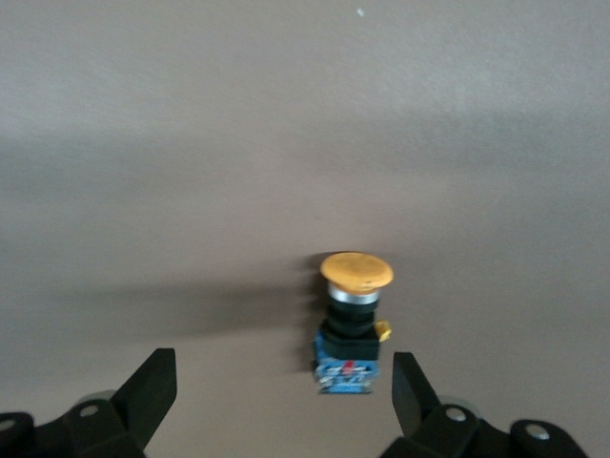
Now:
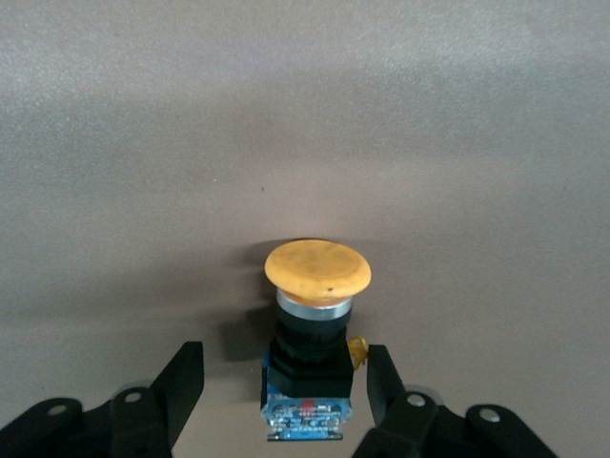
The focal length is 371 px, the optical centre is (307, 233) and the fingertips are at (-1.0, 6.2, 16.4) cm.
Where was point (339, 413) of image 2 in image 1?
[370, 372]
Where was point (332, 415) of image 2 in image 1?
[365, 374]
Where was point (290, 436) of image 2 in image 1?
[335, 390]
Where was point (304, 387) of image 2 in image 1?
[346, 352]
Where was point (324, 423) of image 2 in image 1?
[359, 380]
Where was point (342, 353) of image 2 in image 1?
[371, 329]
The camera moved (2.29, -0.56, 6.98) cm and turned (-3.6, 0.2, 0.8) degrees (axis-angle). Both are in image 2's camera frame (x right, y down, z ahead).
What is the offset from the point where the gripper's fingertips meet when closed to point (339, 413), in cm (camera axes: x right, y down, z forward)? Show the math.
Match in image 1: (370, 372)
Lens distortion: small
Corrected for the turn = (370, 372) rotated by (3.6, -0.2, -0.8) degrees = (369, 345)
Disparity in y = 345 - 413 = -68 px
Pixels from centre = 345 - 233 = 112 px
Depth = (focal length * move down - pixels from centre * move ahead) / disparity = (371 * (-0.56) - 112 * 6.98) / (-68) = (-207.76 - 781.76) / (-68) = -989.52 / (-68) = 14.6 cm
Right of the camera = (x - centre x) * depth / focal length = (339 - 307) * 14.6 / 371 = 1.3 cm
Down from the camera = (y - centre y) * depth / focal length = (413 - 233) * 14.6 / 371 = 7.1 cm
From the fingertips = (right, down, depth) - fingertips = (1.3, 7.1, 14.6) - (-1.0, 6.2, 16.4) = (2.3, 0.9, -1.8) cm
Between the fingers? maybe
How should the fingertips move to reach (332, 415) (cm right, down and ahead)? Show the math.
Match in image 1: (365, 374)
Lens distortion: small
Corrected for the turn = (365, 374) rotated by (3.6, -0.2, -0.8) degrees = (364, 347)
Disparity in y = 347 - 415 = -68 px
Pixels from centre = 347 - 233 = 114 px
Depth = (focal length * move down - pixels from centre * move ahead) / disparity = (371 * (-0.56) - 114 * 6.98) / (-68) = (-207.76 - 795.72) / (-68) = -1003.48 / (-68) = 14.8 cm
Right of the camera = (x - centre x) * depth / focal length = (332 - 307) * 14.8 / 371 = 1.0 cm
Down from the camera = (y - centre y) * depth / focal length = (415 - 233) * 14.8 / 371 = 7.3 cm
From the fingertips = (right, down, depth) - fingertips = (1.0, 7.3, 14.8) - (-1.0, 6.2, 16.4) = (2.0, 1.1, -1.6) cm
Between the fingers? yes
